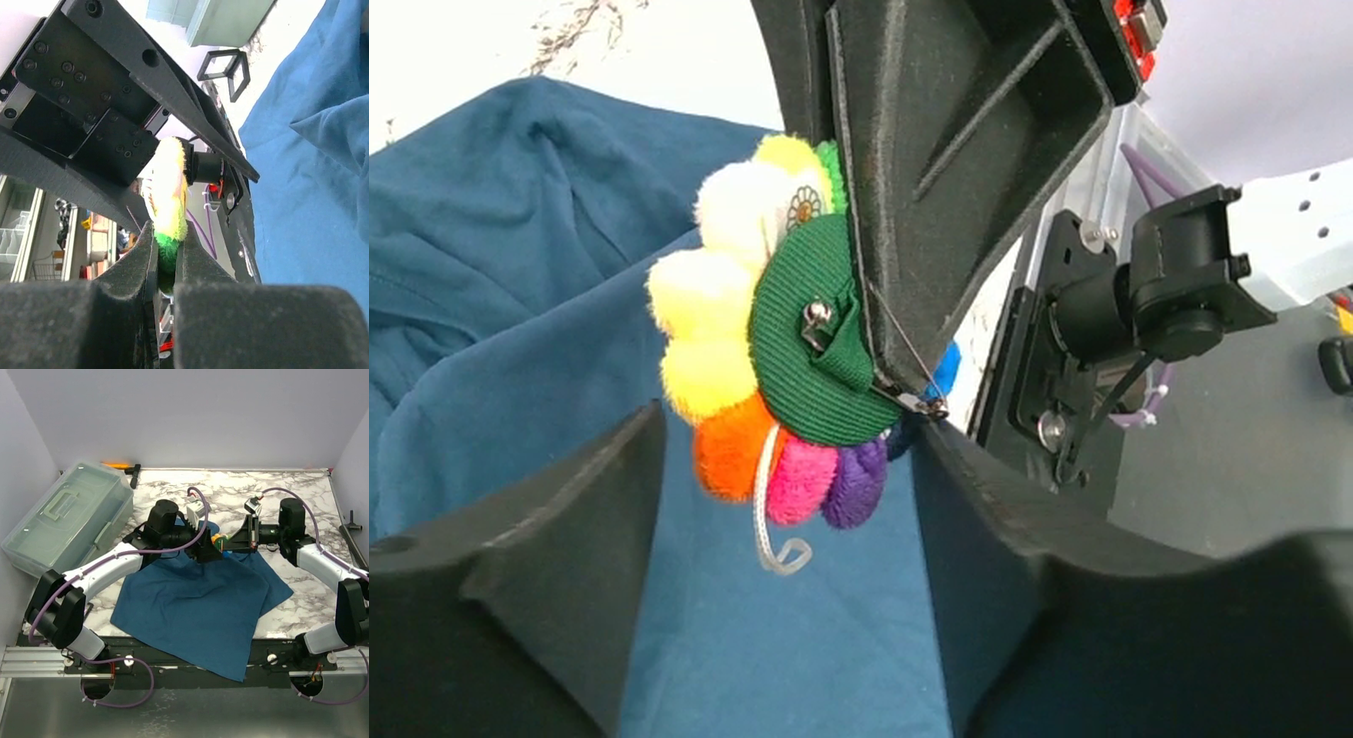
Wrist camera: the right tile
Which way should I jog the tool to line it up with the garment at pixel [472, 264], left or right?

left

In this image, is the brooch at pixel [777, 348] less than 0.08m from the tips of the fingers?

yes

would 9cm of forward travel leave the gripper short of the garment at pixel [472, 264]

yes

